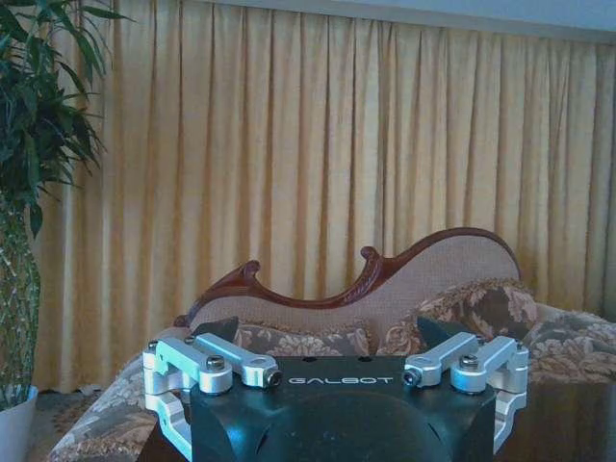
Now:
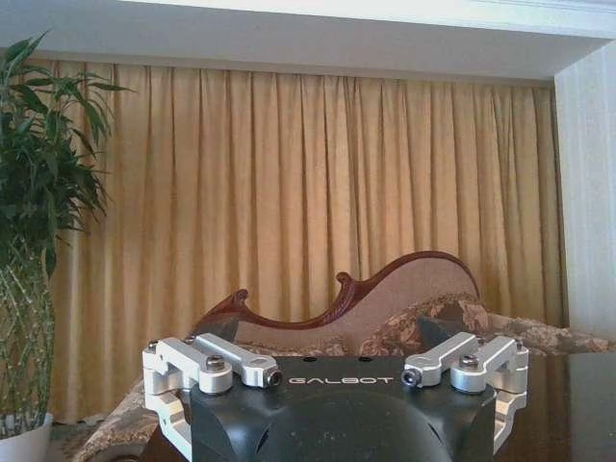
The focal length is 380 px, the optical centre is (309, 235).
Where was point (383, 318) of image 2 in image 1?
[414, 302]
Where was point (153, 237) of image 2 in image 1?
[156, 196]
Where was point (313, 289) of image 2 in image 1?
[330, 263]
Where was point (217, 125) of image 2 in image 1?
[230, 72]
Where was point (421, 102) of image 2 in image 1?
[465, 56]
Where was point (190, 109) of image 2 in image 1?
[200, 51]
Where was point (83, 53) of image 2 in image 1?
out of view
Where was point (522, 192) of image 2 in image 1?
[571, 167]
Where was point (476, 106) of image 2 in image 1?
[529, 64]
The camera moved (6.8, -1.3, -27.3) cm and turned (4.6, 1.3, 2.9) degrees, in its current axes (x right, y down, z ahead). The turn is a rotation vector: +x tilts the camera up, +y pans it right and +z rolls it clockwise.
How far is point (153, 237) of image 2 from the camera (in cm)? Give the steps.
Match in image 1: (156, 196)
Lens distortion: small
Without the rotation = (156, 196) rotated by (-4.6, -1.3, -2.9) degrees = (146, 234)
Parallax in x = 146 - 153 = -7 px, too small to triangulate
Estimated depth ~ 247.5 cm
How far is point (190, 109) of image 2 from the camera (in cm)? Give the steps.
Match in image 1: (200, 51)
Lens distortion: small
Without the rotation = (200, 51) rotated by (-4.6, -1.3, -2.9) degrees = (186, 92)
Parallax in y = 92 - 109 = -17 px
Pixels from centre = 92 - 235 = -143 px
Depth = (focal length * move down - pixels from centre * move ahead) / parallax = (380 * (-1.3) - (-143) * (-27.3)) / (-17) = (-494 - 3903.9) / (-17) = -4397.9 / (-17) = 258.7 cm
